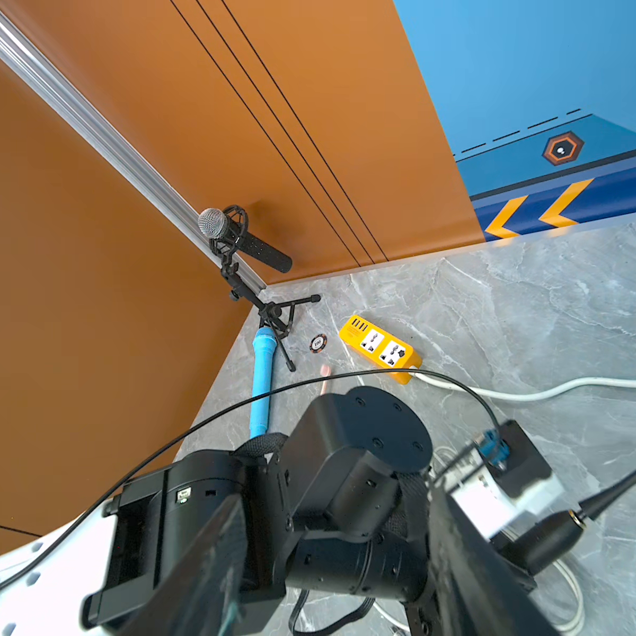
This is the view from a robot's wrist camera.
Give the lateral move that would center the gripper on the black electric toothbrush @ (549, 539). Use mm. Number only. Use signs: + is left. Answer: -158
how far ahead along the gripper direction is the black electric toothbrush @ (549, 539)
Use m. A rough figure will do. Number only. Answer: 0.11
